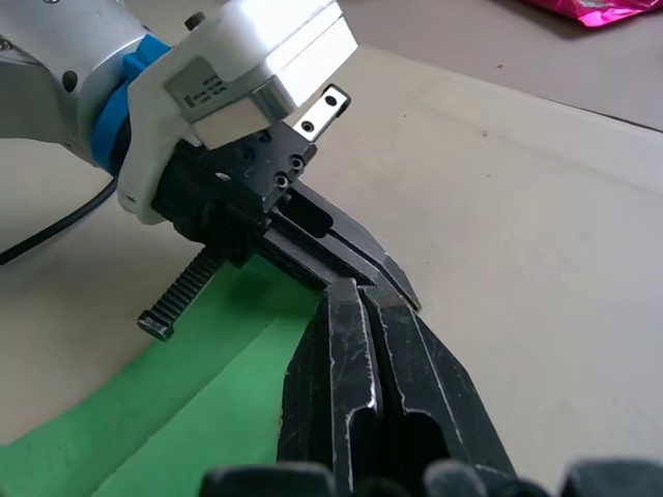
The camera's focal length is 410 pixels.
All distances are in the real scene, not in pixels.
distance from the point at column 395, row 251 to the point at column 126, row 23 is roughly 13.7 cm
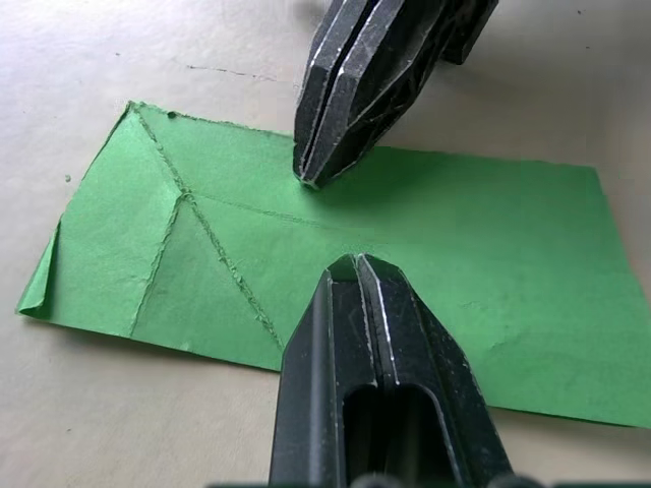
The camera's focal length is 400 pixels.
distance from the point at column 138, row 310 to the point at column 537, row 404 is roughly 9.6 cm
